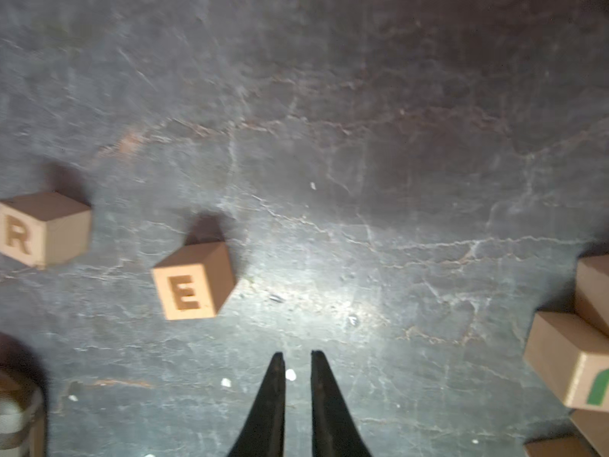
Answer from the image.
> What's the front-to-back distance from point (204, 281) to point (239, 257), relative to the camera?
by 26 millimetres
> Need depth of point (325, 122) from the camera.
That's 128 millimetres.
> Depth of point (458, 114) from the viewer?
The depth is 121 millimetres.
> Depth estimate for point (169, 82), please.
The depth is 131 millimetres.
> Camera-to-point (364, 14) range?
Maybe 114 millimetres.
